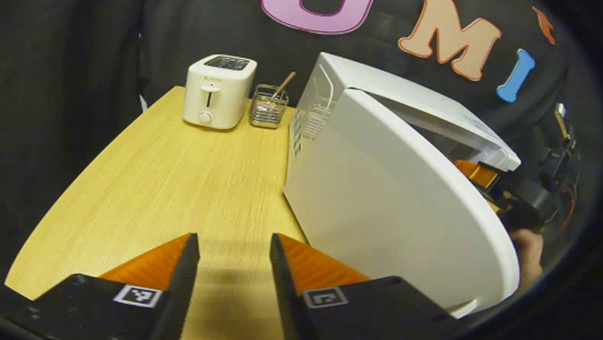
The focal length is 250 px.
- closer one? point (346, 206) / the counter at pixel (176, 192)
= point (346, 206)
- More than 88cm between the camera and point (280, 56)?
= nope
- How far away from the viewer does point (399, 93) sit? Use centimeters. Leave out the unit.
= 30.5
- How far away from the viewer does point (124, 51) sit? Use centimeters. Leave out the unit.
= 43.6
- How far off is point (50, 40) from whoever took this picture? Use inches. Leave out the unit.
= 7.7
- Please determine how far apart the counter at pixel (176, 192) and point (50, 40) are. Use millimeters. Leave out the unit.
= 426
